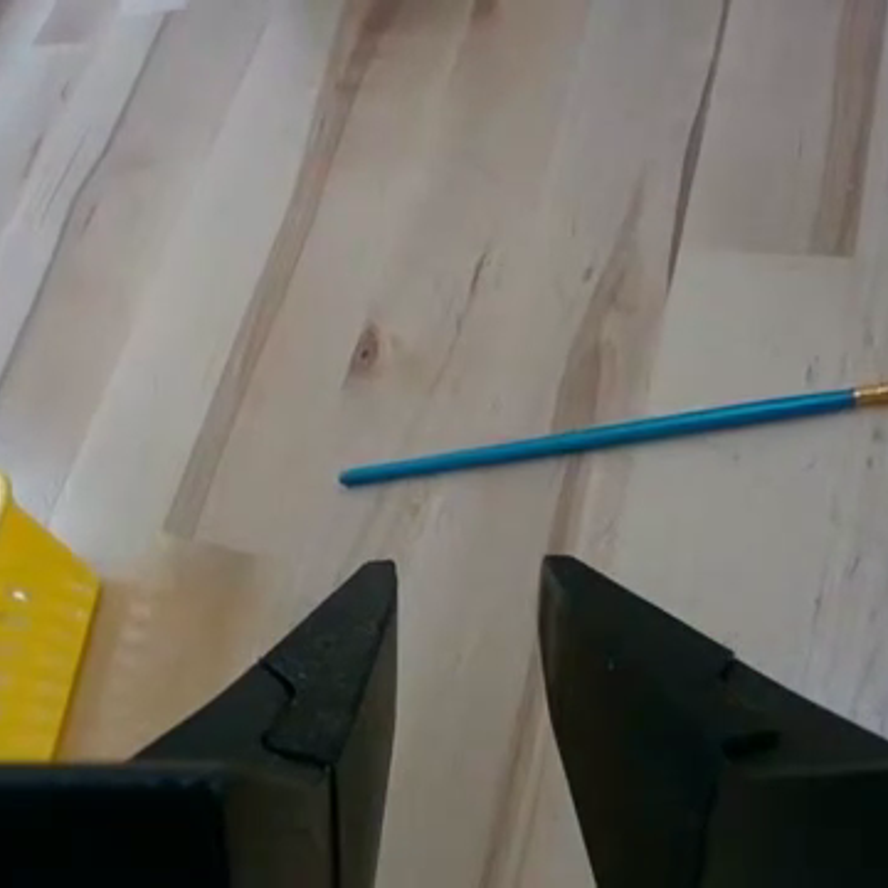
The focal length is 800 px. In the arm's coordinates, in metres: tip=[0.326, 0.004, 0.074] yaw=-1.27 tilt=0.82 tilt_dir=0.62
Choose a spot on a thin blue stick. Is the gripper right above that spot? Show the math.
Thin blue stick: at (800, 405)
Going straight down, the gripper lands at: (560, 680)
Gap right in the picture ≈ 0.063 m
Gap up in the picture ≈ 0.062 m
Picture right, in the arm's axes = (cos(yaw), sin(yaw)) = (cos(-1.27), sin(-1.27)) = (0.296, -0.955)
Picture up, in the arm's axes = (-sin(yaw), cos(yaw)) = (0.955, 0.296)
Move = gap right × picture right + gap up × picture up = 0.063 × (0.296, -0.955) + 0.062 × (0.955, 0.296) = (0.078, -0.042) m
Goal = tip + move = (0.326, 0.004) + (0.078, -0.042) = (0.404, -0.038) m
Distance to move = √(0.078² + (-0.042)²) = 0.089 m
Lined up (within 0.02 m)? 0.089 ≥ 0.02, so no
